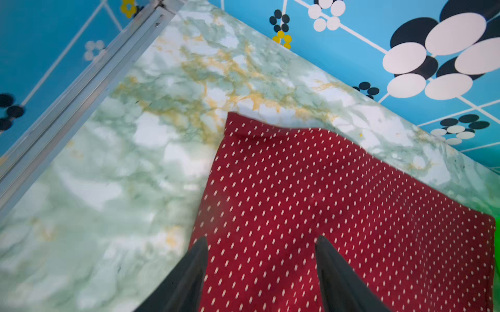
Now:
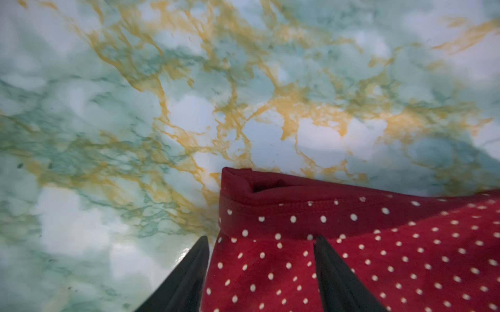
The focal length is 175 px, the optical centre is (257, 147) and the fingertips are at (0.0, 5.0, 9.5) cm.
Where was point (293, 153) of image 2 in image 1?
[257, 115]
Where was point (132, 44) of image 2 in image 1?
[197, 67]
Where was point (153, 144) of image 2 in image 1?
[198, 103]
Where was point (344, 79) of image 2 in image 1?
[277, 92]
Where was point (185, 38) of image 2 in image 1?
[218, 69]
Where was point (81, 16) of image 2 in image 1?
[180, 56]
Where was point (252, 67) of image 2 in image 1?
[242, 82]
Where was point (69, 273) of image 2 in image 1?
[142, 155]
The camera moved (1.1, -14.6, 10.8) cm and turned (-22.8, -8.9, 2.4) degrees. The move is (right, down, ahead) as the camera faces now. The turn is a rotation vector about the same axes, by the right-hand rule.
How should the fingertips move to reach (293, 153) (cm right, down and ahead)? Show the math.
Same point in image 1: (257, 115)
Lens distortion: small
Without the rotation = (257, 115) rotated by (22.8, 8.9, -2.4) degrees = (284, 31)
Shift in y = 31 − 153 = -122 px
Pixels from centre = 31 − 147 = -116 px
Depth = (focal length × move down − pixels from centre × move ahead) / shift = (175 × (-14.6) − (-116) × 10.8) / (-122) = (-2555 − (-1252.8)) / (-122) = -1302.2 / (-122) = 10.7 cm
Right of the camera = (x − centre x) × depth / focal length = (293 − 257) × 10.7 / 175 = 2.2 cm
Down from the camera = (y − centre y) × depth / focal length = (153 − 147) × 10.7 / 175 = 0.4 cm
From the fingertips = (right, down, depth) − fingertips = (2.2, 0.4, 10.7) − (0.0, 5.0, 9.5) = (2.2, -4.6, 1.2) cm
Would closing now pinch that exact spot? no
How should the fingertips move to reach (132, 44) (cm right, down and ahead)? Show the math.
Same point in image 1: (197, 67)
Lens distortion: small, but non-square pixels can throw off triangulation
Estimated depth ≈ 9.8 cm
Right of the camera ≈ -7.1 cm
Down from the camera ≈ -5.4 cm
From the fingertips = (right, down, depth) − fingertips = (-7.1, -5.4, 9.8) − (0.0, 5.0, 9.5) = (-7.1, -10.4, 0.3) cm
Would closing now pinch that exact spot? no
